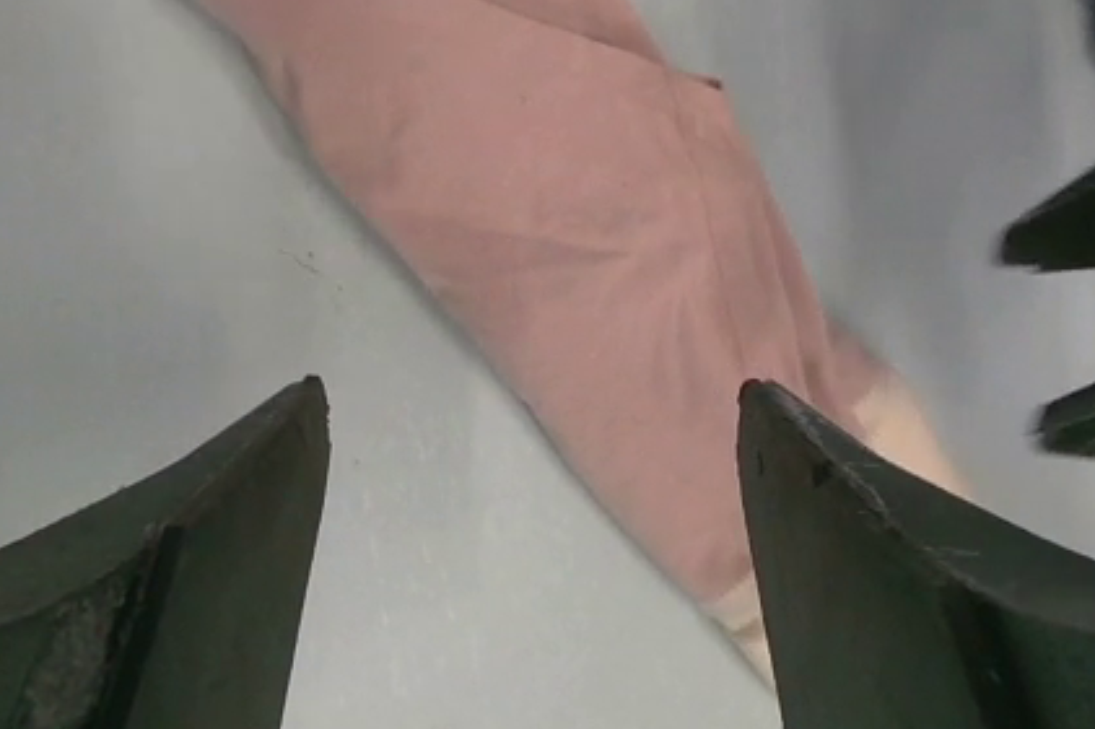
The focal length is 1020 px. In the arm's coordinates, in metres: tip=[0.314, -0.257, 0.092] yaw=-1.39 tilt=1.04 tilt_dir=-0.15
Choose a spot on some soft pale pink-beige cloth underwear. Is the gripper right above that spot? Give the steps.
Soft pale pink-beige cloth underwear: pixel (569, 188)
Where the gripper would land: (349, 392)
Offset right in the picture ≈ 0.056 m
Offset up in the picture ≈ 0.049 m
Picture right, in the arm's axes = (cos(yaw), sin(yaw)) = (cos(-1.39), sin(-1.39)) = (0.180, -0.984)
Picture up, in the arm's axes = (-sin(yaw), cos(yaw)) = (0.984, 0.180)
Move = offset right × picture right + offset up × picture up = 0.056 × (0.180, -0.984) + 0.049 × (0.984, 0.180) = (0.058, -0.046) m
Goal = tip + move = (0.314, -0.257) + (0.058, -0.046) = (0.372, -0.303) m
Distance to move = √(0.058² + (-0.046)²) = 0.074 m
Lined up (within 0.02 m)? 0.074 ≥ 0.02, so no
